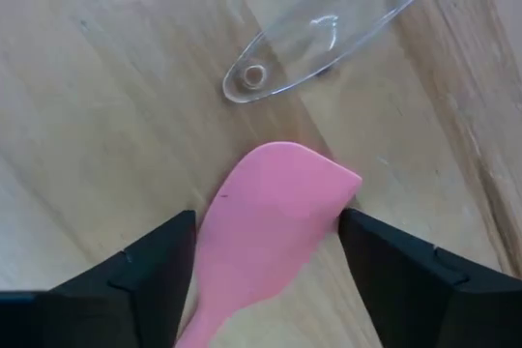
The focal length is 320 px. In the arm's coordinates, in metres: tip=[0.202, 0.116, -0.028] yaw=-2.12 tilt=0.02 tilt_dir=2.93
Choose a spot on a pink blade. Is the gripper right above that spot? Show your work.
Pink blade: at (325, 194)
Spot straight below the gripper: (276, 225)
Gap right in the picture ~ 0.011 m
Gap up in the picture ~ 0.021 m
Picture right, in the arm's axes = (cos(yaw), sin(yaw)) = (cos(-2.12), sin(-2.12)) = (-0.522, -0.853)
Picture up, in the arm's axes = (-sin(yaw), cos(yaw)) = (0.853, -0.522)
Move = gap right * picture right + gap up * picture up = 0.011 * (-0.522, -0.853) + 0.021 * (0.853, -0.522) = (0.012, -0.020) m
New position = tip + move = (0.202, 0.116) + (0.012, -0.020) = (0.214, 0.096) m
Length of the move = sqrt(0.012**2 + (-0.020)**2) = 0.023 m
Lined up (within 0.02 m)? 0.023 >= 0.02, so no
